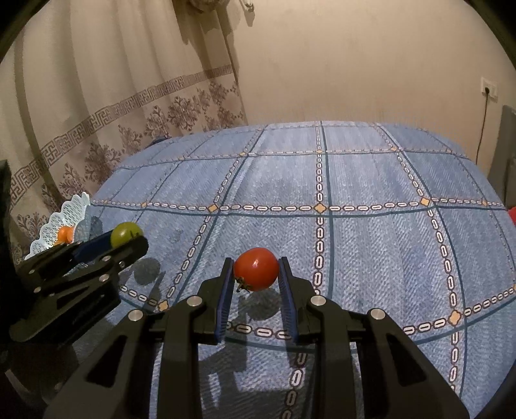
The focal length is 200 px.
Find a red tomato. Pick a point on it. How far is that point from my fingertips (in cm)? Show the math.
Where the fingertips would meet: at (257, 267), depth ~ 12.9 cm
Red tomato: at (257, 268), depth ~ 10.7 cm
Forward = object depth - fingertip depth = 10.7 - 12.9 = -2.2 cm
Right of the fingertips ~ -0.1 cm
Down from the fingertips ~ -0.6 cm
Straight-line distance = sqrt(forward**2 + right**2 + down**2) = sqrt((-2.2)**2 + (-0.1)**2 + (-0.6)**2) = 2.3 cm
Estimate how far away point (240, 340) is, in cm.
12.6
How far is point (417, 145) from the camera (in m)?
0.247
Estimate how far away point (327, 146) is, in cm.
29.9
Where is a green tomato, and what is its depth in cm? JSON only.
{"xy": [124, 231], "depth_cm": 15.0}
